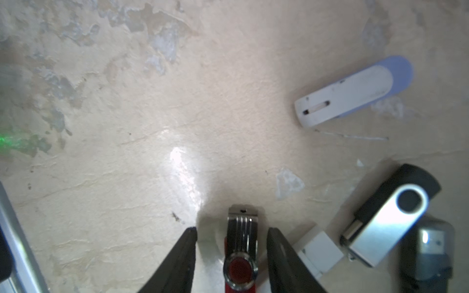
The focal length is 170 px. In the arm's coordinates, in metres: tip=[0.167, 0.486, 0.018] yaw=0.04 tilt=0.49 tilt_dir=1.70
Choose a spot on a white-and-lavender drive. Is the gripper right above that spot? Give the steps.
White-and-lavender drive: pixel (355, 91)
Going straight down, the gripper lands at: (232, 239)
Gap right in the image ≈ 0.064 m
Gap up in the image ≈ 0.077 m
Image right, in the arm's axes = (cos(yaw), sin(yaw)) = (cos(0.04), sin(0.04)) = (0.999, 0.040)
Image up, in the arm's axes = (-sin(yaw), cos(yaw)) = (-0.040, 0.999)
Move = gap right * image right + gap up * image up = 0.064 * (0.999, 0.040) + 0.077 * (-0.040, 0.999) = (0.061, 0.079) m
Target = tip + move = (0.167, 0.486) + (0.061, 0.079) = (0.228, 0.565) m
Distance to move = sqrt(0.061^2 + 0.079^2) = 0.100 m
Lined up (within 0.02 m)? 0.100 >= 0.02, so no
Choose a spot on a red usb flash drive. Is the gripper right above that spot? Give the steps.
Red usb flash drive: pixel (242, 250)
Going straight down, the gripper lands at: (232, 239)
Gap right in the image ≈ 0.006 m
Gap up in the image ≈ -0.003 m
Image right, in the arm's axes = (cos(yaw), sin(yaw)) = (cos(0.04), sin(0.04)) = (0.999, 0.040)
Image up, in the arm's axes = (-sin(yaw), cos(yaw)) = (-0.040, 0.999)
Move = gap right * image right + gap up * image up = 0.006 * (0.999, 0.040) + (-0.003) * (-0.040, 0.999) = (0.006, -0.003) m
Target = tip + move = (0.167, 0.486) + (0.006, -0.003) = (0.173, 0.483) m
Distance to move = sqrt(0.006^2 + (-0.003)^2) = 0.007 m
Lined up (within 0.02 m)? 0.007 < 0.02, so yes
